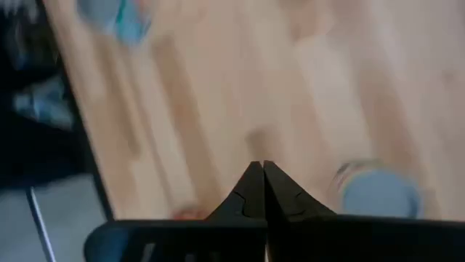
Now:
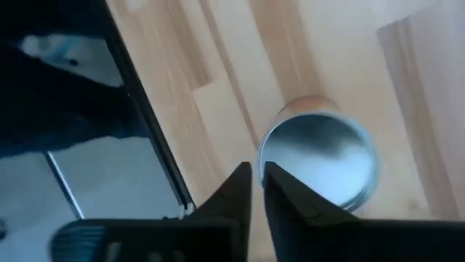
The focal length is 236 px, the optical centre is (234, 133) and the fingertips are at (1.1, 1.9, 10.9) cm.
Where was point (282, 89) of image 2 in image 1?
[191, 177]
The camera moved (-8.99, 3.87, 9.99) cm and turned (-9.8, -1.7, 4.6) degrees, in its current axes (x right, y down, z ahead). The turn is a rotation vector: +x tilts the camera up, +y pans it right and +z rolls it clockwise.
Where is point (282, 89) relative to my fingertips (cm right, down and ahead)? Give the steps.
Match in image 1: (191, 177)
Lens distortion: small
Corrected for the turn = (191, 177) rotated by (9.8, 1.7, -4.6) degrees = (201, 139)
Shift in x = 201 − 282 = -81 px
Pixels from centre = 201 − 234 = -33 px
Depth = (focal length × move right − pixels from centre × move ahead) ÷ shift = (236 × (-8.99) − (-33) × 9.99) ÷ (-81) = (-2121.64 − (-329.67)) ÷ (-81) = -1791.97 ÷ (-81) = 22.1 cm
Right of the camera = (x − centre x) × depth ÷ focal length = (282 − 234) × 22.1 ÷ 236 = 4.5 cm
Down from the camera = (y − centre y) × depth ÷ focal length = (89 − 133) × 22.1 ÷ 236 = -4.1 cm
Offset = (right, down, depth) − fingertips = (4.5, -4.1, 22.1) − (1.1, 1.9, 10.9) = (3.4, -6.0, 11.2) cm
Would the fingertips close on that exact spot? no
